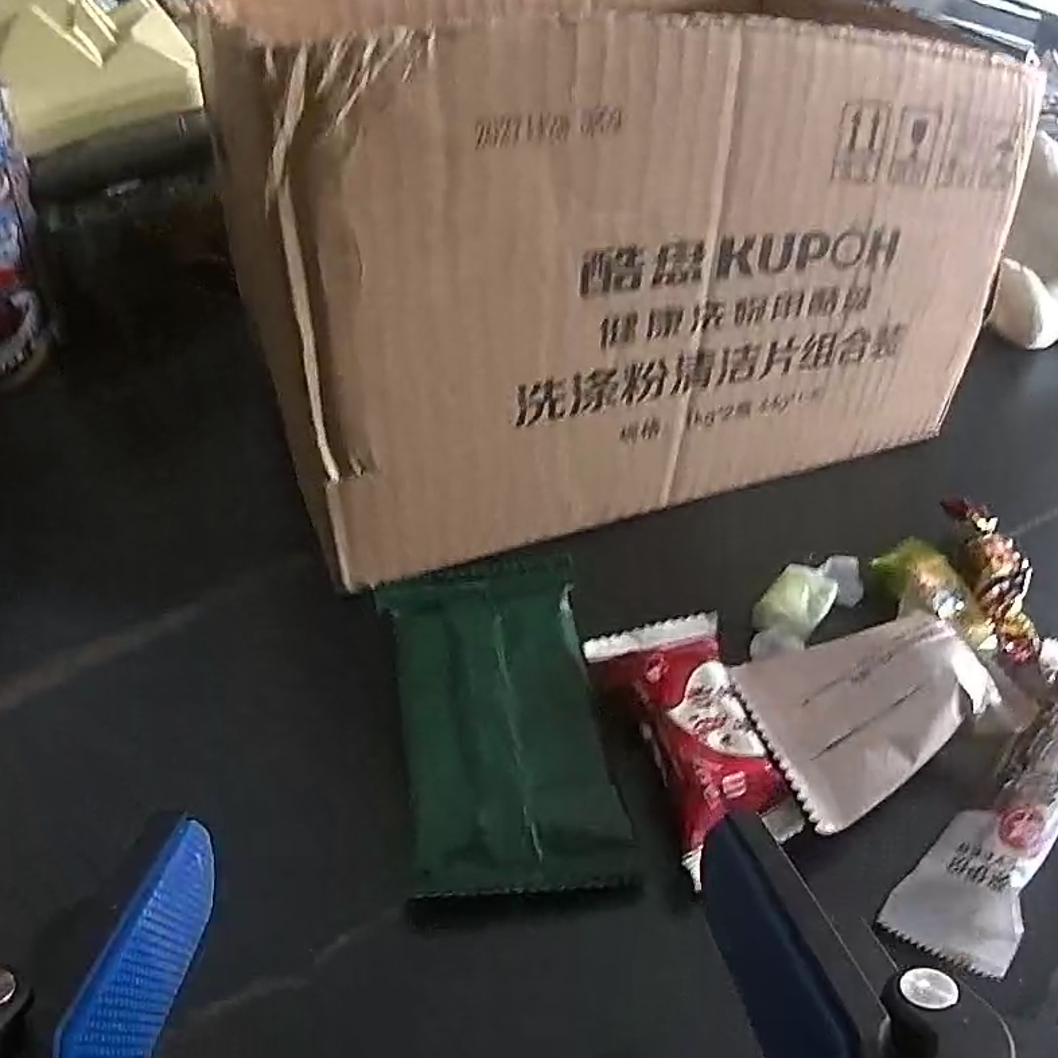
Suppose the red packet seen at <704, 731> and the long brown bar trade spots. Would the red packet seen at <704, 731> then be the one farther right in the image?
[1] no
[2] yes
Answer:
2
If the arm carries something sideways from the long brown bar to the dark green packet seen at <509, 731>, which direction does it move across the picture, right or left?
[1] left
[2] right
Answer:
1
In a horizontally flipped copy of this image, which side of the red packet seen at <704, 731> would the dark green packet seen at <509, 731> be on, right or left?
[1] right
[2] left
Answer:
1
